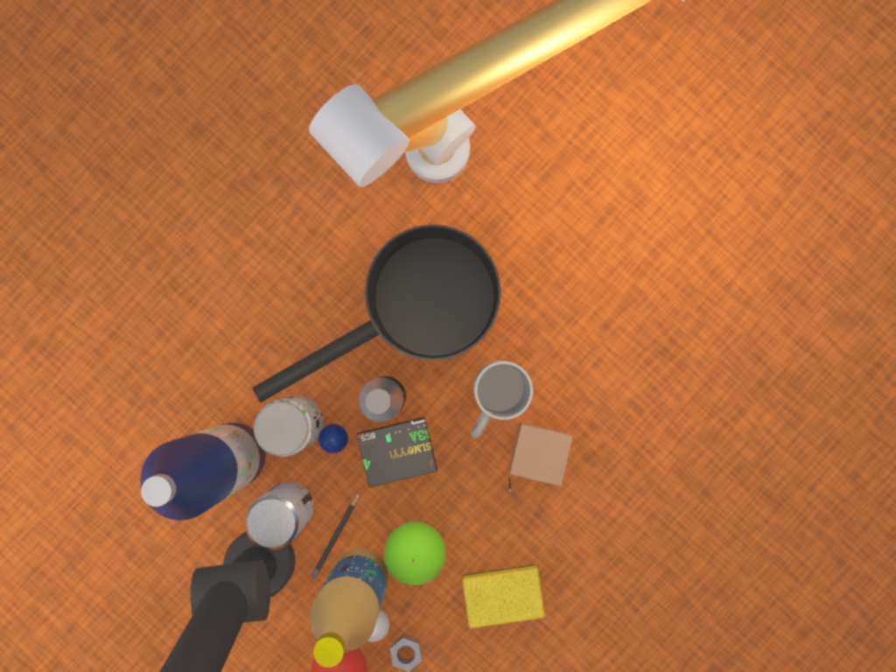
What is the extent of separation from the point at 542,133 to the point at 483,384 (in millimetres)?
349

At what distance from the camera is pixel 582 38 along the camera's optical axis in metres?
0.950

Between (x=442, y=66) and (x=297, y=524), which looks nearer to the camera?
(x=442, y=66)

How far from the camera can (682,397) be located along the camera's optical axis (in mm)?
1201

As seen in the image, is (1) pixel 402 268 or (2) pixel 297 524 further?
(1) pixel 402 268

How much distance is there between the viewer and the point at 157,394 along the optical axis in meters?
1.207

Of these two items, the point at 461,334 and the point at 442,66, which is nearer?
the point at 442,66

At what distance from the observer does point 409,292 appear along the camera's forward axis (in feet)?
3.944

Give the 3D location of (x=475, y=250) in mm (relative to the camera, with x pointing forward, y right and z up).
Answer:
(1171, 36, 112)

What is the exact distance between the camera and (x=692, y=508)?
3.931ft

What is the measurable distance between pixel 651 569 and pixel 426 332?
17.26 inches

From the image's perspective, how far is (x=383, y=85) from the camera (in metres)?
1.211

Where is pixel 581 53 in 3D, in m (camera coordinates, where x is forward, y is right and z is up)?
(1.209, 0.181, 0.382)

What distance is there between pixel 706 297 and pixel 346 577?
597 millimetres

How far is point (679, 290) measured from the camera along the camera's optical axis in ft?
3.947

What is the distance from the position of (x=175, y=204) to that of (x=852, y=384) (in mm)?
945

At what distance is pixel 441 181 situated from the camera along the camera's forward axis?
119.5cm
